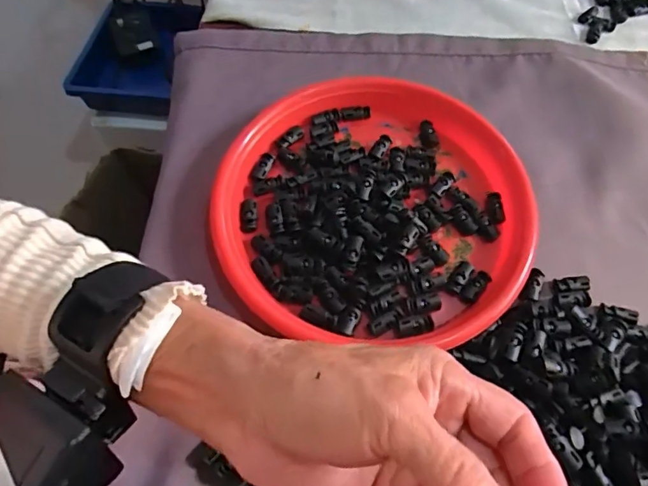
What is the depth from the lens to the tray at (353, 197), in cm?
41.0
